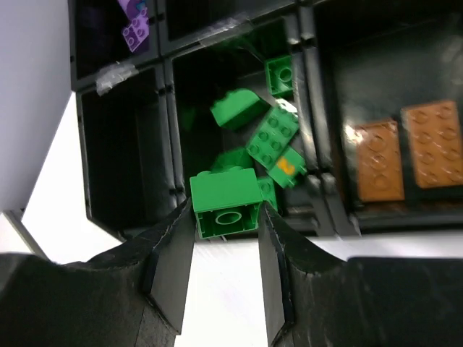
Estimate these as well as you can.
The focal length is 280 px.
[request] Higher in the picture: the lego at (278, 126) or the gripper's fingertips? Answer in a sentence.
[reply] The lego at (278, 126) is higher in the picture.
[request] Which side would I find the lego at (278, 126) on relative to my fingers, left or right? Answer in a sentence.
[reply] For alignment with the lego at (278, 126), the direction of travel is right.
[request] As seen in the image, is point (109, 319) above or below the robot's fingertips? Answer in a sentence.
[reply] In the image, point (109, 319) is below the robot's fingertips.
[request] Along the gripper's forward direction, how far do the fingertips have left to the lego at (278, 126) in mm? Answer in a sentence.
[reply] The gripper's remaining advance to be level with the lego at (278, 126) is 126 millimetres.
